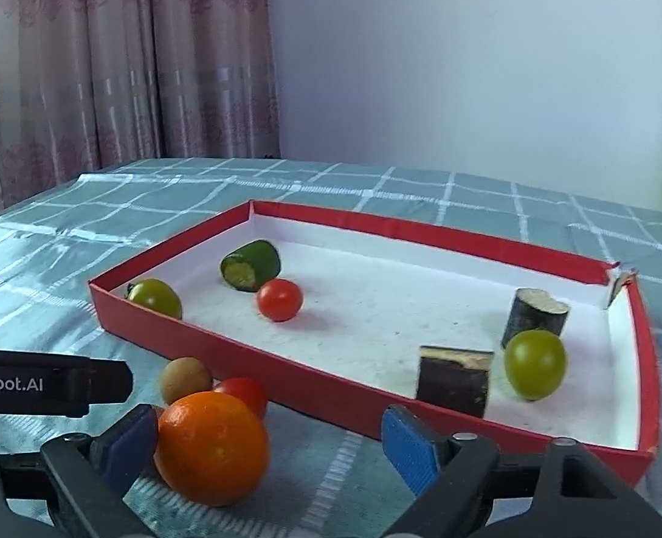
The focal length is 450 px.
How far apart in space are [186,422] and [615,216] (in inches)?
23.08

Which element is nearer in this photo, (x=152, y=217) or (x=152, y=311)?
(x=152, y=311)

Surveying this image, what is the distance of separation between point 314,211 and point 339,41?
101.3cm

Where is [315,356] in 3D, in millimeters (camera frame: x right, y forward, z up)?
(-8, 249, -48)

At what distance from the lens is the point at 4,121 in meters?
0.722

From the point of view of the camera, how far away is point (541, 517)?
0.193 ft

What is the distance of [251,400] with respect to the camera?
18.8cm

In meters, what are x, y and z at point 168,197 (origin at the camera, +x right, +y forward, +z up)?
(-0.200, 0.540, 0.092)

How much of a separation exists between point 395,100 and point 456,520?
4.043 ft

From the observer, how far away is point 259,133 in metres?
1.409

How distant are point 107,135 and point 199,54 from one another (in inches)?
16.40

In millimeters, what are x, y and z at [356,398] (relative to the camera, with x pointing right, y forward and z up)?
(11, 183, -53)

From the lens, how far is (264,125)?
1.402m

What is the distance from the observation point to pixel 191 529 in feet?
0.474

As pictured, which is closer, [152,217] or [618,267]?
[618,267]

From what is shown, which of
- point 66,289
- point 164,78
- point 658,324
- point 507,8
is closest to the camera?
point 658,324

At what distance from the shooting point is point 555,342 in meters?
0.208

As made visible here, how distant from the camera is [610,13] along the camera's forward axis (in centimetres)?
77.9

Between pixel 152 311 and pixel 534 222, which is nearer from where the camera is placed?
pixel 152 311

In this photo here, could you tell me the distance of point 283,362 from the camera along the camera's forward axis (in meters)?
0.194

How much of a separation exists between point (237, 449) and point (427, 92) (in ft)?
3.795

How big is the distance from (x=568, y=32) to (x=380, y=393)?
1.068 m

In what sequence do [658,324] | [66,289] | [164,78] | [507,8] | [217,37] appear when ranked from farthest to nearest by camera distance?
[217,37], [164,78], [507,8], [66,289], [658,324]
